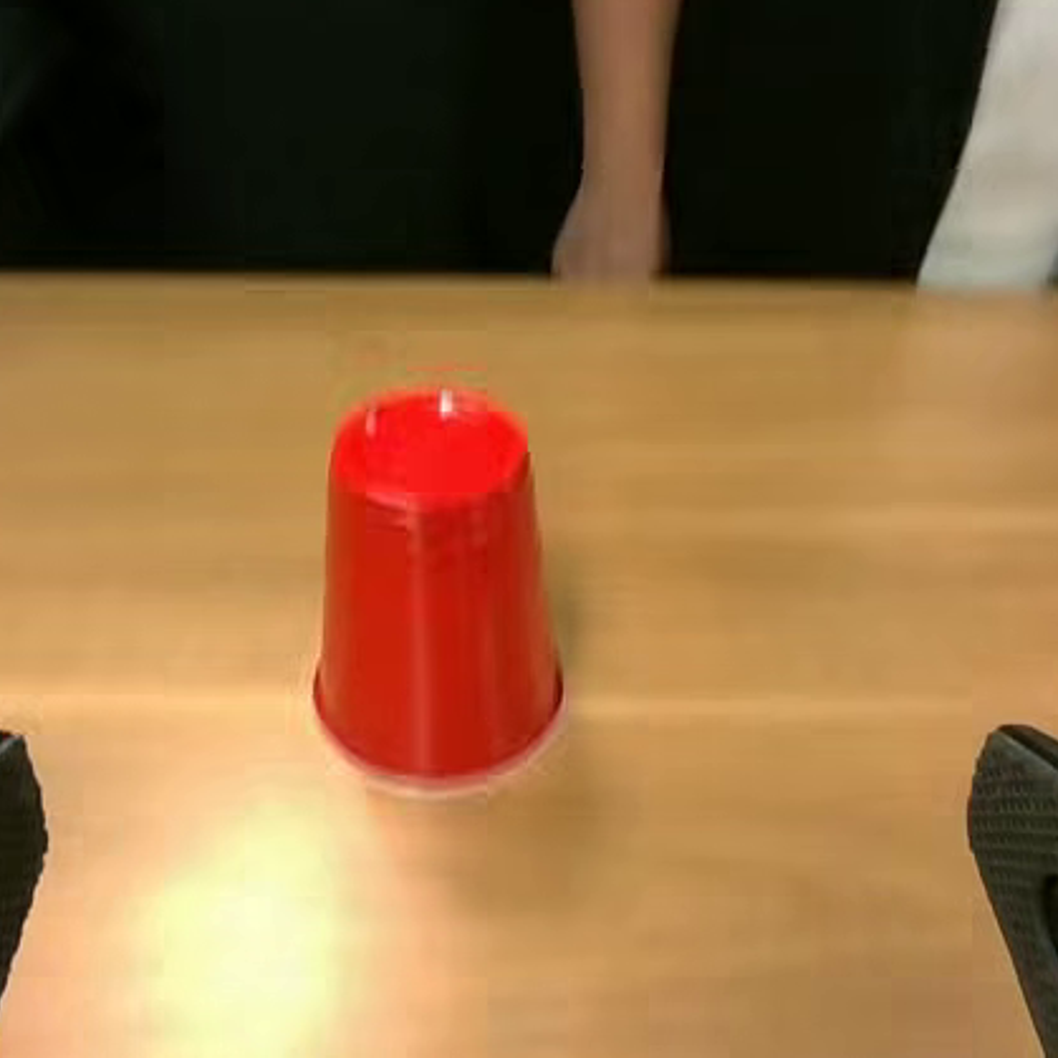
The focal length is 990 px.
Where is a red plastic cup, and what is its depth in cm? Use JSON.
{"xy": [440, 672], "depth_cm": 31.6}
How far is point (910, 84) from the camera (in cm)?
62.1
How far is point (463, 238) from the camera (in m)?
0.71
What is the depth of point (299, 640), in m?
0.40
